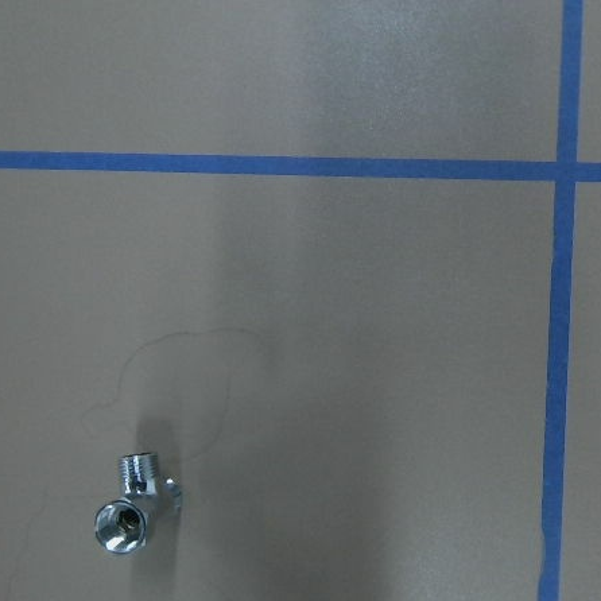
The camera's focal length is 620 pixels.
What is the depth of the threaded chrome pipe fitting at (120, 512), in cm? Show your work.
Actual size ≈ 4.2 cm
Edge pixels: (96, 535), (160, 475)
Apparent size = √((160 - 96)² + (535 - 475)²) = 88 px
Depth = focal length × actual size / apparent size = 620 × 4.2 / 88 = 29.6 cm
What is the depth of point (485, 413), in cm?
32.1
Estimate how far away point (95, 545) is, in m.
0.338
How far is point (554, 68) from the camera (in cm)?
32.5
